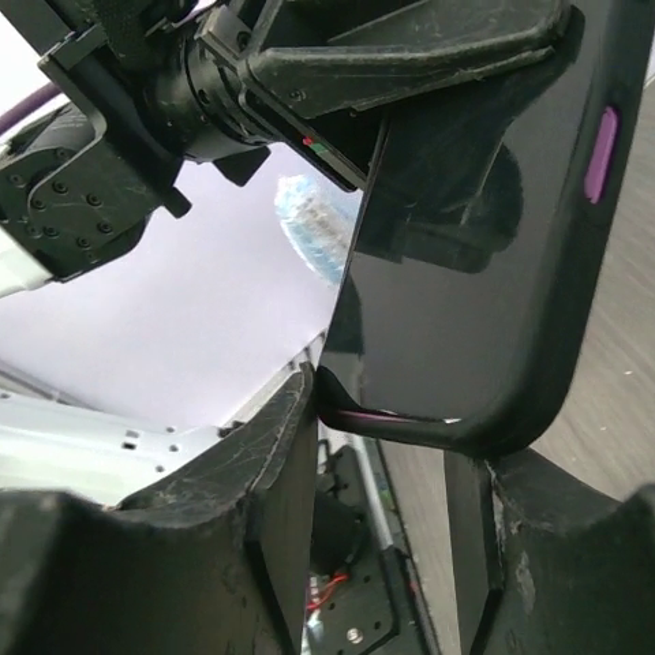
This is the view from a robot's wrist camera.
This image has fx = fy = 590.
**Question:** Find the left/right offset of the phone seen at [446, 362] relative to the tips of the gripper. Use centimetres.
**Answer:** About 1.2 centimetres right, I think.

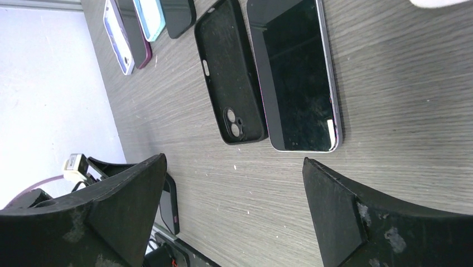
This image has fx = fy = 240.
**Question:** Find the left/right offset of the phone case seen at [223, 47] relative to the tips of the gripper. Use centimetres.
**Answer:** About 1.3 centimetres left, I think.

